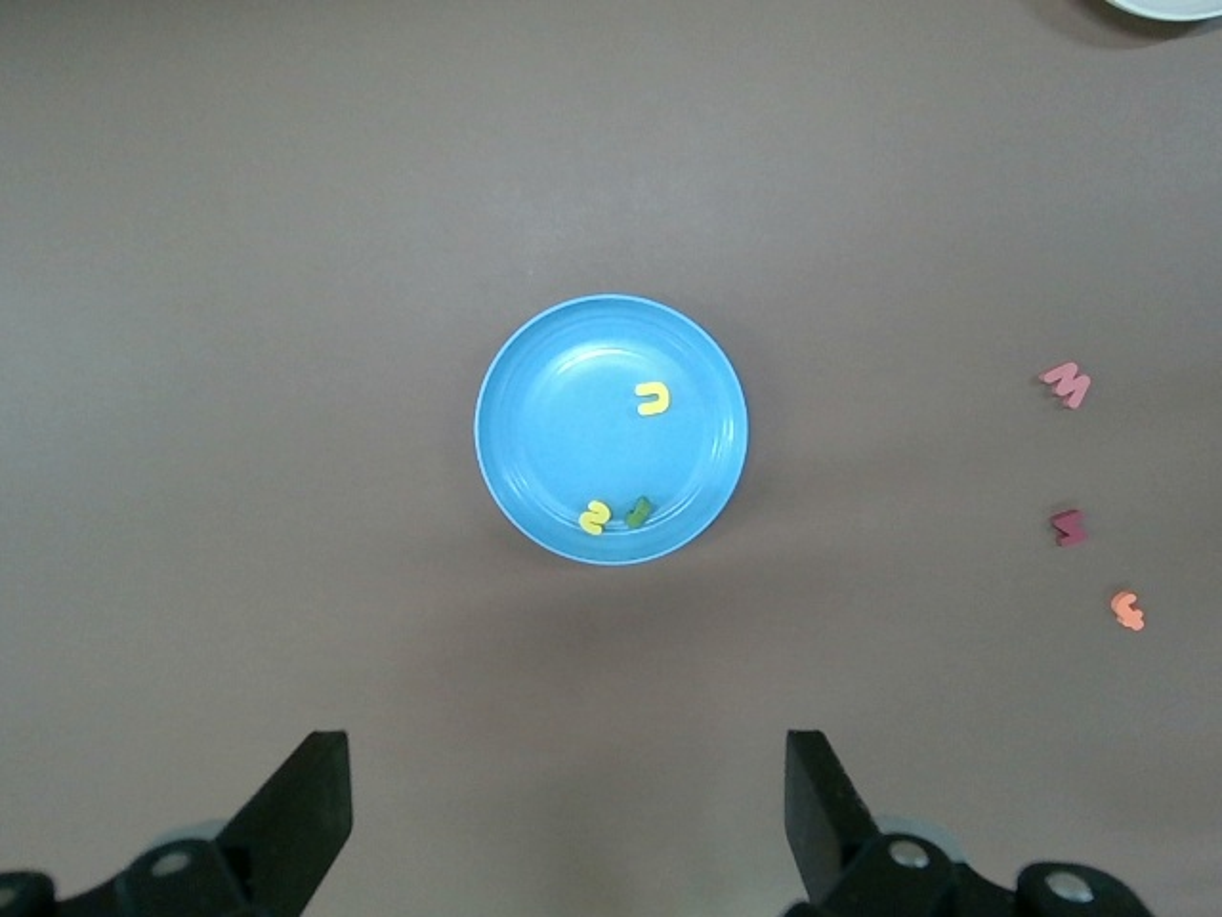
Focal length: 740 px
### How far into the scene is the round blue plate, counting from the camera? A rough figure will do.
approximately 56 cm

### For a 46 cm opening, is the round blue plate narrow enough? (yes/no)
yes

